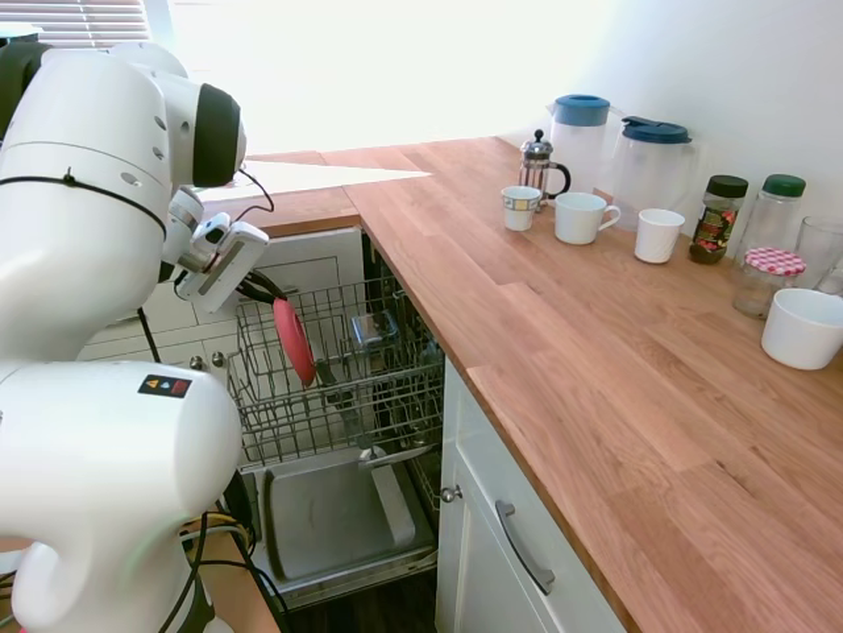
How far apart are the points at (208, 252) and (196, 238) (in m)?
0.032
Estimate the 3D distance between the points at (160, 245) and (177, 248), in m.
0.031
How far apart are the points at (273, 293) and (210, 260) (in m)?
0.142
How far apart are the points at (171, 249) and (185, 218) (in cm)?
5.7
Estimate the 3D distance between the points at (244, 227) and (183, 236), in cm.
13.8
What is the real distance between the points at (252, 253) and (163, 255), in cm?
19.2
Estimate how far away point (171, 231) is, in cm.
82.7
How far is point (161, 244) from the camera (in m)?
0.815
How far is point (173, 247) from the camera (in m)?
0.833
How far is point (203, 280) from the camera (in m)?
0.998
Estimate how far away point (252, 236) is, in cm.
96.8
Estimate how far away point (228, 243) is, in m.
0.964
